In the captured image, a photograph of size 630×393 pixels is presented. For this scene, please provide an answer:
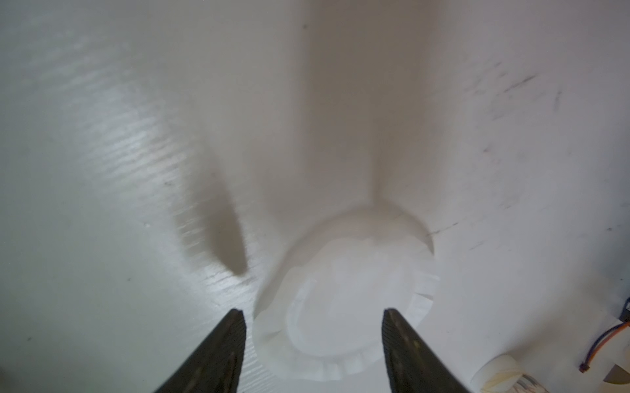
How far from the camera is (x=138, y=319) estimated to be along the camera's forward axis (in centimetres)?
10.0

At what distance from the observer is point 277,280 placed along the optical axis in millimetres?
115

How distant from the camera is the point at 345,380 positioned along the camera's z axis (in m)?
0.17

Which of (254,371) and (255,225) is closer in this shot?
(255,225)

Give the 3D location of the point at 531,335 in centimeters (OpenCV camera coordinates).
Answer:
(25.4, 15.3, 25.6)

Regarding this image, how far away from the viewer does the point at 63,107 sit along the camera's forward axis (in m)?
0.06

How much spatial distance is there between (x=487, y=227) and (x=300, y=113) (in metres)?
0.14

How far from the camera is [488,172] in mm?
126

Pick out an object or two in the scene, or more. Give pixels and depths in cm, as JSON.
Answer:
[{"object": "leak-proof paper", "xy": [341, 306], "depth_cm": 13.7}]

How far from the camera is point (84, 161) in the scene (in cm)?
7.0

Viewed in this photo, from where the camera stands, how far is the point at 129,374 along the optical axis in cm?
11.2

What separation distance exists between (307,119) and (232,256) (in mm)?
67

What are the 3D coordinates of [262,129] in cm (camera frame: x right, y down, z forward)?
(-2.0, -2.4, 8.2)

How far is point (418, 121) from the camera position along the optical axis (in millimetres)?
100

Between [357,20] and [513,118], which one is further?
[513,118]

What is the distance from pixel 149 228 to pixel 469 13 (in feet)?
0.49

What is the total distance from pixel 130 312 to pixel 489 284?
0.780 ft
